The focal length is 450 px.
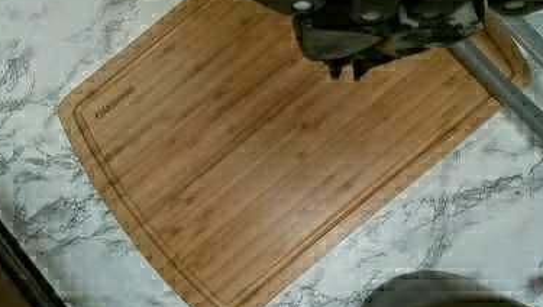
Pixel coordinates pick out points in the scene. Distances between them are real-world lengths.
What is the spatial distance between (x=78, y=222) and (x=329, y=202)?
0.26 meters

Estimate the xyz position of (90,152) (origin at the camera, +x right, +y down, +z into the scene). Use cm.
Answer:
(-19.1, -0.1, 47.3)

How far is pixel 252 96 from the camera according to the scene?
0.46 meters

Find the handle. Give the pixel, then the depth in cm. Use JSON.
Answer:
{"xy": [511, 97], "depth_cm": 41.4}

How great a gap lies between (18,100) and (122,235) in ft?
0.63

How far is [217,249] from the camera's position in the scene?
44.3 centimetres

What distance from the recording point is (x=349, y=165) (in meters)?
0.44

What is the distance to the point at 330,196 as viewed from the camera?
17.22 inches

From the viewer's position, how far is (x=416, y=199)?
446 millimetres

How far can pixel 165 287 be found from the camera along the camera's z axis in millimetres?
452

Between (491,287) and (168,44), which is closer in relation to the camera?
(491,287)

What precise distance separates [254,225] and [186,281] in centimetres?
8.7

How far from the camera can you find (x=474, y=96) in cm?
43.4

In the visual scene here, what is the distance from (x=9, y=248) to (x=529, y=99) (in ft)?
1.64

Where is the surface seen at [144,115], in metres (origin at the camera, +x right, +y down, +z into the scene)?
(-0.134, -0.040, 0.469)

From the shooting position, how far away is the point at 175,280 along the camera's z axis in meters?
0.45

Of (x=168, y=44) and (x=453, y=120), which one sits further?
(x=168, y=44)
